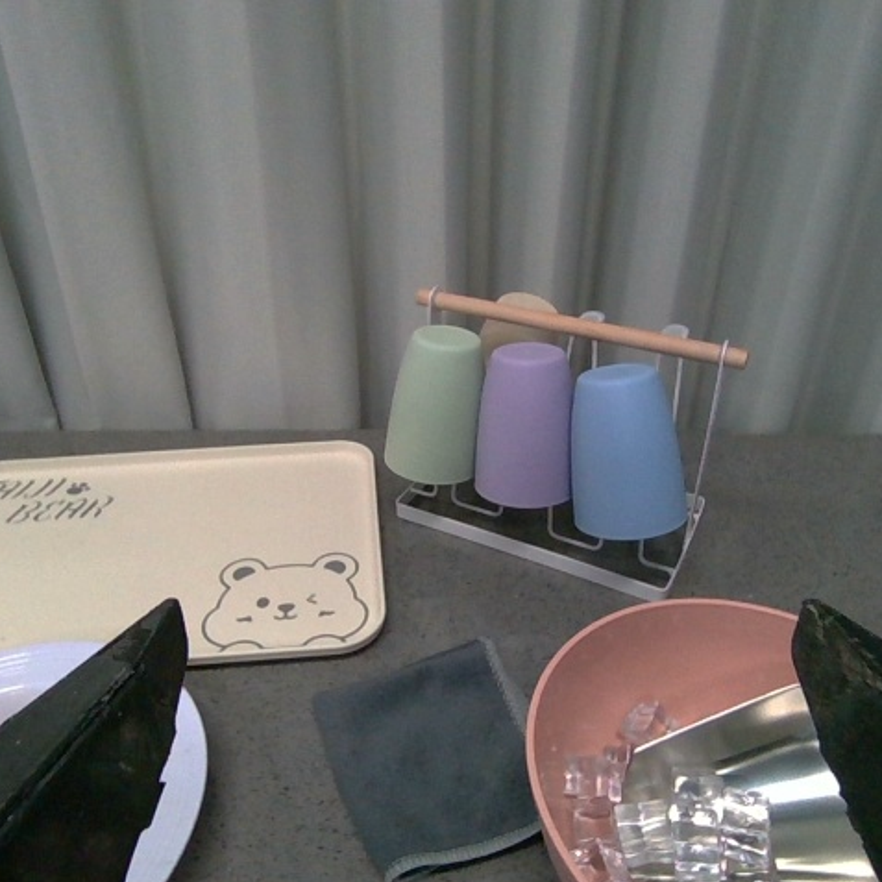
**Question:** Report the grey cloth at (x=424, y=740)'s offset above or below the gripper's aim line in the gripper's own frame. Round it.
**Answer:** down: 29 centimetres

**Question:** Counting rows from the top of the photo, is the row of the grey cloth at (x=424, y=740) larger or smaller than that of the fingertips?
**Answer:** larger

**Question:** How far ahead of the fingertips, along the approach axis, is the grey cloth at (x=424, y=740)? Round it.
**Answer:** 21 centimetres

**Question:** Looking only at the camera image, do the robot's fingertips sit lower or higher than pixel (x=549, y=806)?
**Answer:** higher

